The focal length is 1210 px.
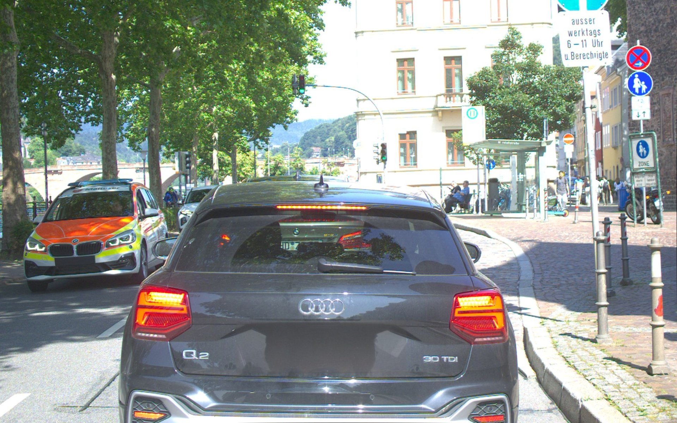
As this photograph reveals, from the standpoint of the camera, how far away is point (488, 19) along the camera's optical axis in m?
68.2

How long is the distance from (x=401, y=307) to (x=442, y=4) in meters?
65.0

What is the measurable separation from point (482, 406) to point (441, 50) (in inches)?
2547

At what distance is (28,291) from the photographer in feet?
61.9

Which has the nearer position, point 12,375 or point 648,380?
point 648,380

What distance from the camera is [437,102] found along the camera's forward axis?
68.8 metres

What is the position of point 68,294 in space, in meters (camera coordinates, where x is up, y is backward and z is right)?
(-1.27, -17.66, -3.91)

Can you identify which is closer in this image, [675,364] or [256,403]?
[256,403]

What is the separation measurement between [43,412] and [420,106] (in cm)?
6168

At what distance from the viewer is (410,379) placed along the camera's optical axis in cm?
492

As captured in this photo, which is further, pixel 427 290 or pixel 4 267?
pixel 4 267

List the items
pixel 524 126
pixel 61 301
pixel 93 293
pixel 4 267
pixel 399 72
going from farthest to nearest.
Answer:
pixel 399 72 > pixel 524 126 > pixel 4 267 > pixel 93 293 > pixel 61 301

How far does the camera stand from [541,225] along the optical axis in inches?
1178

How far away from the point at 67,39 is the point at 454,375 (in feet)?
117

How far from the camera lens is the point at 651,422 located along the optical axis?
6794 mm

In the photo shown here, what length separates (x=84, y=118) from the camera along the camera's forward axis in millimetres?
47676

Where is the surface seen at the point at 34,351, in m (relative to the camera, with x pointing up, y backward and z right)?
(-1.33, -11.20, -2.80)

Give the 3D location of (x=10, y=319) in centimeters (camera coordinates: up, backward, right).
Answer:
(-133, -1444, -389)

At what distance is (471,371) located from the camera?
16.4 ft

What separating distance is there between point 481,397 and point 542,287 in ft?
35.3

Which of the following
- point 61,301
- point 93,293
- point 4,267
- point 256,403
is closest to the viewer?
point 256,403

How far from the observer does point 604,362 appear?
348 inches

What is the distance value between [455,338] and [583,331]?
587 cm
